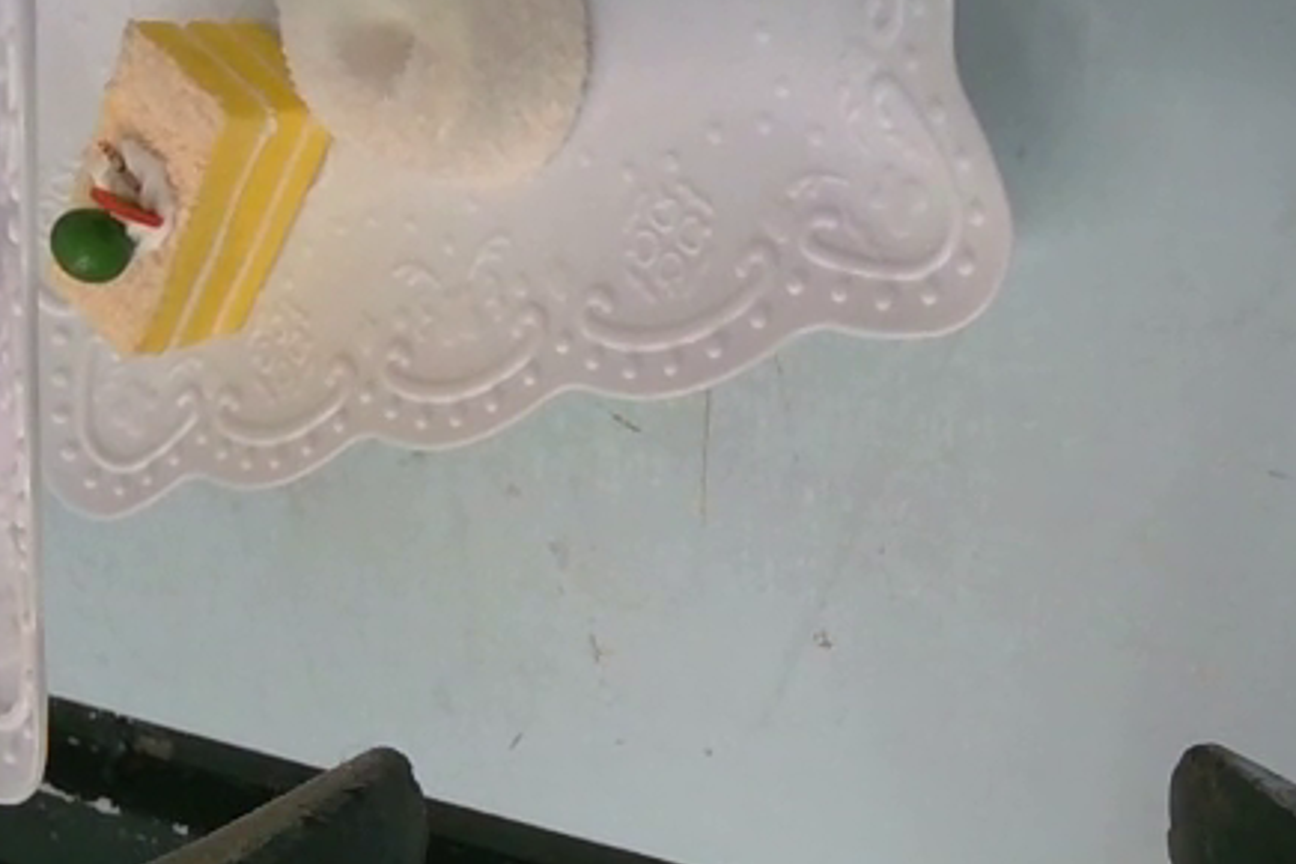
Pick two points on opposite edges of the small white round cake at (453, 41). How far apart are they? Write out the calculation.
Actual span ≈ 5.5 cm
Opposite edges: (284, 41), (588, 41)
Span in the image = 588 - 284 = 304 px
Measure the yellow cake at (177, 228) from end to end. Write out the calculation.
Actual span ≈ 7.1 cm
Opposite edges: (134, 352), (250, 24)
Span in the image = √((250 - 134)² + (352 - 24)²) = 348 px
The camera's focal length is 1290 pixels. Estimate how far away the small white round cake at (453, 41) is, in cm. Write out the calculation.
Distance from the camera = focal length · actual span / span in the image = 1290 · 5.5 / 304 = 23.3 cm
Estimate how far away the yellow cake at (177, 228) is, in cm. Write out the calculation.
Distance from the camera = focal length · actual span / span in the image = 1290 · 7.1 / 348 = 26.3 cm
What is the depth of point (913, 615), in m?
0.27
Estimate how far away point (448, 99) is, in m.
0.23
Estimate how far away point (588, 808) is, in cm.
32.9
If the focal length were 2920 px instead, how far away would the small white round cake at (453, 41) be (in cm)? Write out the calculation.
Distance from the camera = focal length · actual span / span in the image = 2920 · 5.5 / 304 = 52.8 cm
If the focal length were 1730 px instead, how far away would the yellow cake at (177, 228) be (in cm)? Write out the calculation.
Distance from the camera = focal length · actual span / span in the image = 1730 · 7.1 / 348 = 35.3 cm
